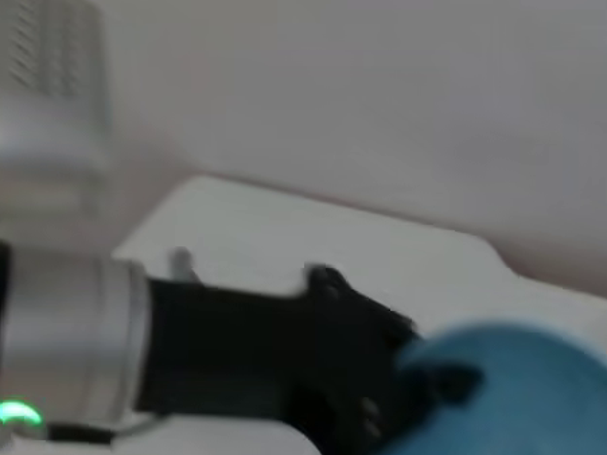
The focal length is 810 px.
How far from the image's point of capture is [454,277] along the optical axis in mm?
563

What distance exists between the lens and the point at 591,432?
1.081ft

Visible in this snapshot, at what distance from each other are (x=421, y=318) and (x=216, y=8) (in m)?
0.25

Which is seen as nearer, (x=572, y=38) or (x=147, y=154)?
(x=572, y=38)

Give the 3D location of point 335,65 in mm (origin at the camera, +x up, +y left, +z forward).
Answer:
(104, -21, 526)

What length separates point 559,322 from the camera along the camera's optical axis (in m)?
0.49

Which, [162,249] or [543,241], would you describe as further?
[162,249]

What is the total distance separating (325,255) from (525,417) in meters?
0.32

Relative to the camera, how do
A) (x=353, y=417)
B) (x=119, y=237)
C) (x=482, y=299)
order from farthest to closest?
(x=119, y=237) > (x=482, y=299) > (x=353, y=417)

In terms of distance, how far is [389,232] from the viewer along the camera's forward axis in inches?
24.94

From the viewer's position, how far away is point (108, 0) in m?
0.65

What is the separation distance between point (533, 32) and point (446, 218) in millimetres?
211

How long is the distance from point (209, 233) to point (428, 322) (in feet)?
0.93

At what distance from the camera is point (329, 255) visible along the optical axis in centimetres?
65.1

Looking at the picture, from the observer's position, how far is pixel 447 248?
58.8 centimetres

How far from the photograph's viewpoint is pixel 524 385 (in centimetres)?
34.3

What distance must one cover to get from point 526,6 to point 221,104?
33.0 centimetres

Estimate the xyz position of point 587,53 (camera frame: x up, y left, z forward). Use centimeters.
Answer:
(8.3, -13.5, 38.4)

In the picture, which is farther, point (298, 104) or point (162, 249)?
point (162, 249)

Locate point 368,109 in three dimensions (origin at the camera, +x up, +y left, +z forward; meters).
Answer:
(0.078, -0.043, 0.541)

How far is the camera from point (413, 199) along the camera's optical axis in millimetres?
595

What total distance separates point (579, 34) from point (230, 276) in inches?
15.61

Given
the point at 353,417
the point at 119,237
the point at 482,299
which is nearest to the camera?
the point at 353,417
